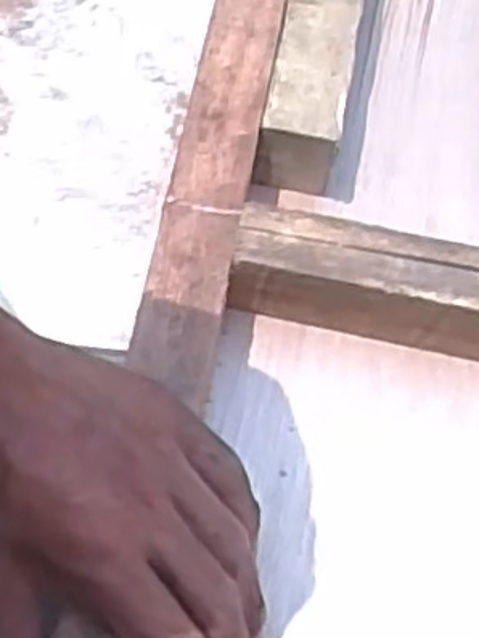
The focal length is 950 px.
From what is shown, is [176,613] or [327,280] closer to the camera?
[176,613]

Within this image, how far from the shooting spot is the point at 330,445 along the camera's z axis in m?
0.447

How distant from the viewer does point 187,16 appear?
1.785 feet

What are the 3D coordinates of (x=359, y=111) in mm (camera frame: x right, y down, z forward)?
(65, -112, 512)

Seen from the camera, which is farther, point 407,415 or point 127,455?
point 407,415

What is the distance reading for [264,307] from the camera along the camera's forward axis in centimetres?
46.1

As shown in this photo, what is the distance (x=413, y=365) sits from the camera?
465 millimetres

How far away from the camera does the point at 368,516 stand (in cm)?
43.7

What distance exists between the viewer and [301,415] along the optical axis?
44.8 centimetres

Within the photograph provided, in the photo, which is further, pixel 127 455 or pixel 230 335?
pixel 230 335

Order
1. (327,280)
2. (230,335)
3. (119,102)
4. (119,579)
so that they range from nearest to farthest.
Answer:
(119,579) → (327,280) → (230,335) → (119,102)

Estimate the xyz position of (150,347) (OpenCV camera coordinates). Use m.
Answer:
(-0.037, 0.012, 0.394)

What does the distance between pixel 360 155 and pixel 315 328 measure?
10.0 cm

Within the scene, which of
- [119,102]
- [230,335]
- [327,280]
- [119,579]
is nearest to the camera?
[119,579]

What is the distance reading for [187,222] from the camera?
0.415 meters

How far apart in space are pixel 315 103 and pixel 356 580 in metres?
0.210

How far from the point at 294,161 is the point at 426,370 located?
0.116 meters

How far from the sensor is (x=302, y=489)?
43.5 cm

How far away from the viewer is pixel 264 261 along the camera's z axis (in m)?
0.414

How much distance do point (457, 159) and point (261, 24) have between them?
129mm

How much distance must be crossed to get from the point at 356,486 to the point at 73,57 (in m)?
0.283

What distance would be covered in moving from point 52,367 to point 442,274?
0.170 m

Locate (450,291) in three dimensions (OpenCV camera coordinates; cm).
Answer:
(8.8, -1.2, 41.2)
